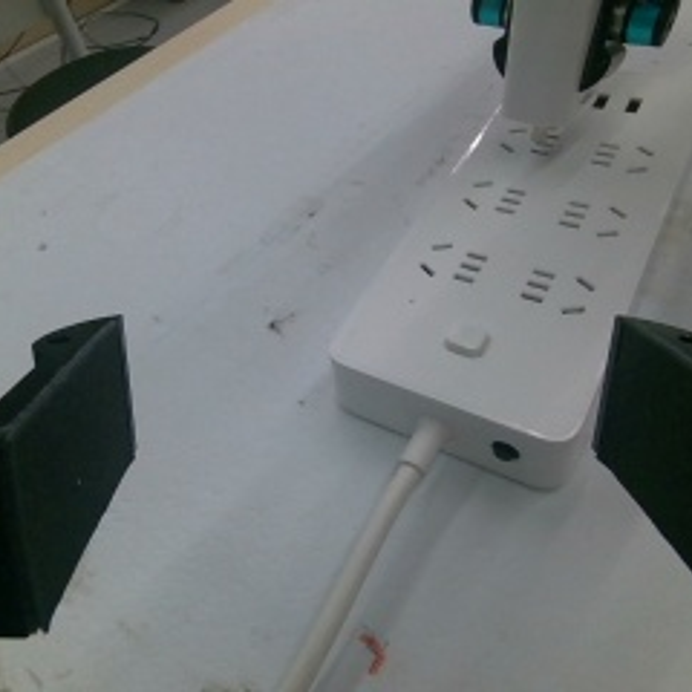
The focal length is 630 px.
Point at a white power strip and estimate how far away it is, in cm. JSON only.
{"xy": [471, 344], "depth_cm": 20.7}
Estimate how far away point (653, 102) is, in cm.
28.2
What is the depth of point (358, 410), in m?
0.230
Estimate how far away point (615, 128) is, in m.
0.275
